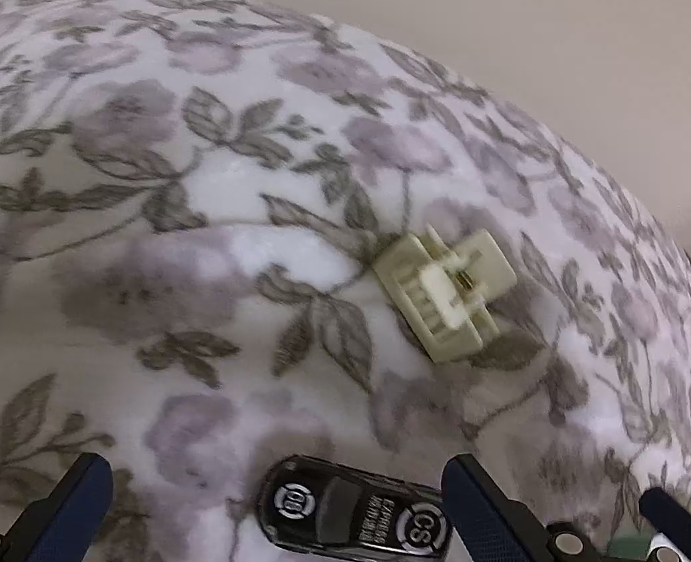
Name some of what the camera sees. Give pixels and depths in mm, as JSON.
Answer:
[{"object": "floral blanket", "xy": [77, 285], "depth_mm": 137}, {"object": "black toy car", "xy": [353, 513], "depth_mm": 113}]

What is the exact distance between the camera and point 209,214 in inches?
6.85

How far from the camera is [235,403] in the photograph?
14.0cm

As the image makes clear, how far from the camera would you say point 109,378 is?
0.421ft

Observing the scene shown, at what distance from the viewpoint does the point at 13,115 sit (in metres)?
0.170

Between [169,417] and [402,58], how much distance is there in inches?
12.08

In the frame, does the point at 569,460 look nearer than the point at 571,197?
Yes

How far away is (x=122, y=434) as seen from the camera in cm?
12.1

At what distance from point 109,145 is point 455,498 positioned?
0.215 m

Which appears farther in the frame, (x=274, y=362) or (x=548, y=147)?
(x=548, y=147)

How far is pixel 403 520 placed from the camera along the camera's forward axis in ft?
0.375

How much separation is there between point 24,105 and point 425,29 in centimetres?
30.9

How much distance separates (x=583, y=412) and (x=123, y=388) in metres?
0.227

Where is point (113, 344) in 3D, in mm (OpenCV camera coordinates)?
(-87, 22, 134)

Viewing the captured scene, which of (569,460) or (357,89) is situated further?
(357,89)

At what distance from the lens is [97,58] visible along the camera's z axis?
0.688 feet

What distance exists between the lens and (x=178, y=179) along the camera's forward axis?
0.586ft

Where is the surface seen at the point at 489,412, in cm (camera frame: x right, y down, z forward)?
(6.8, 5.7, 17.3)
